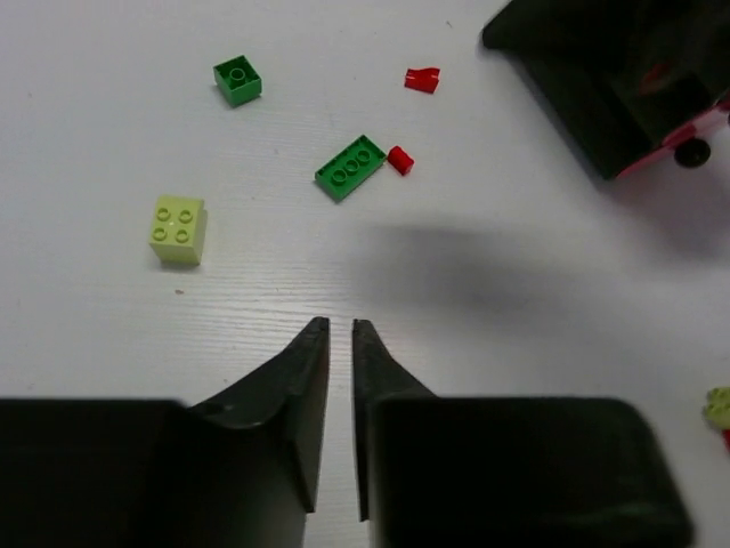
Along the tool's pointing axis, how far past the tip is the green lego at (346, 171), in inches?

About 9.9 in, forward only.

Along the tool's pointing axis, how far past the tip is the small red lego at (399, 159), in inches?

About 10.5 in, forward only.

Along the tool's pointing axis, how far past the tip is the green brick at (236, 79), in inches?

About 12.3 in, forward only.

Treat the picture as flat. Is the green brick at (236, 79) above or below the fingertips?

In the picture, the green brick at (236, 79) is above the fingertips.

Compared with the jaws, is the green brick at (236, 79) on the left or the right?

I'd say left.

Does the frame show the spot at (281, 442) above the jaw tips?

No.

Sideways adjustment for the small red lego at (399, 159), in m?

0.043 m to the right to line up with the small red lego at (399, 159).

